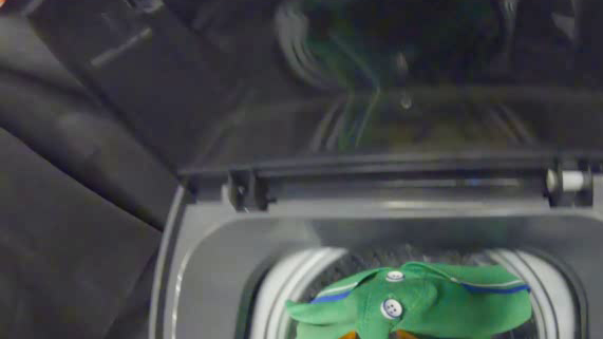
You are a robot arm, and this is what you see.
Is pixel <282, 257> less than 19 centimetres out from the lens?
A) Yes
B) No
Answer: B) No
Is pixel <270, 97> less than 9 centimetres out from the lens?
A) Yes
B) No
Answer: B) No
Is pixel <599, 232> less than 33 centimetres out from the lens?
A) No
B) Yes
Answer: B) Yes
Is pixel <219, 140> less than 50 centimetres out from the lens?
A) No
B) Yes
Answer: B) Yes
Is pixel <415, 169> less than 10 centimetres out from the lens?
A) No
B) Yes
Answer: A) No
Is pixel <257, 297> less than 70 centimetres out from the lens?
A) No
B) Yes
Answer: B) Yes
